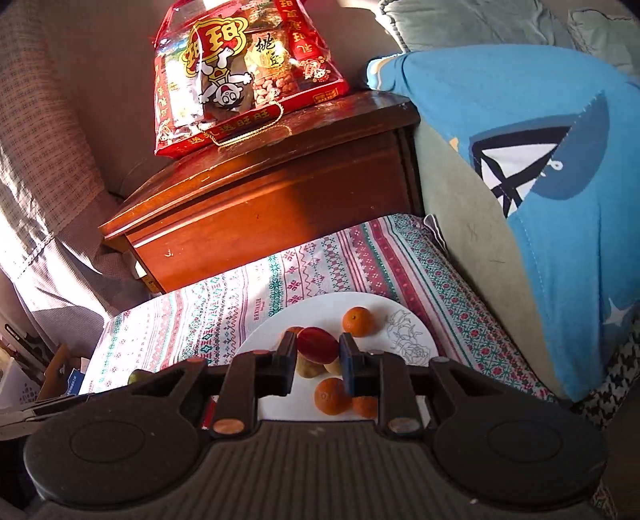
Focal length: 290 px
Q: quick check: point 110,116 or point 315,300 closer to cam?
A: point 315,300
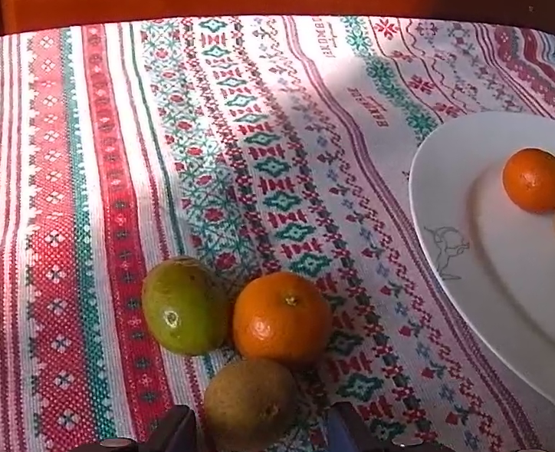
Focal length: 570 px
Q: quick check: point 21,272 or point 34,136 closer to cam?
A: point 21,272
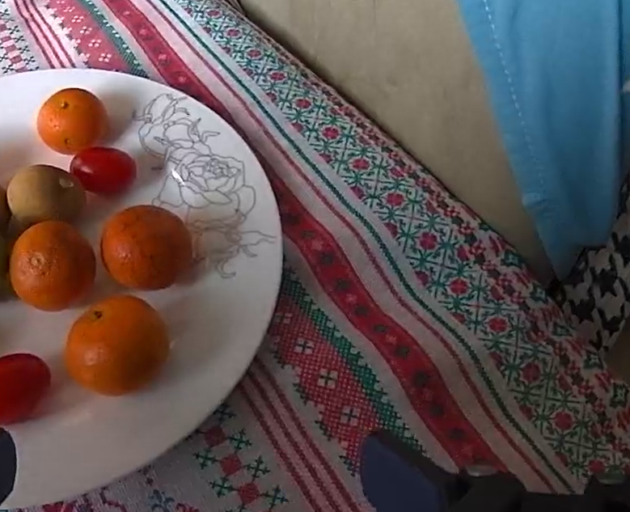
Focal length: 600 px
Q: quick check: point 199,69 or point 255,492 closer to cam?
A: point 255,492
